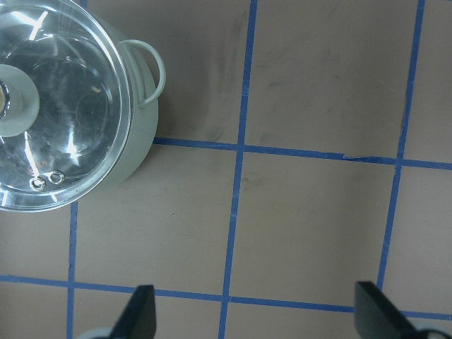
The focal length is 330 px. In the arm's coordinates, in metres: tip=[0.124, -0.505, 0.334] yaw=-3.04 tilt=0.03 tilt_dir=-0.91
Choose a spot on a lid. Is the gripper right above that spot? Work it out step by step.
Lid: pixel (71, 135)
Where the gripper would land: (240, 193)
Gap right in the picture ≈ -0.210 m
Gap up in the picture ≈ 0.088 m
Picture right, in the arm's axes = (cos(yaw), sin(yaw)) = (cos(-3.04), sin(-3.04)) = (-0.995, -0.101)
Picture up, in the arm's axes = (-sin(yaw), cos(yaw)) = (0.101, -0.995)
Move = gap right × picture right + gap up × picture up = -0.210 × (-0.995, -0.101) + 0.088 × (0.101, -0.995) = (0.218, -0.066) m
New position = tip + move = (0.124, -0.505) + (0.218, -0.066) = (0.342, -0.571) m
Length of the move = √(0.218² + (-0.066)²) = 0.228 m
Lined up (within 0.02 m)? 0.228 ≥ 0.02, so no
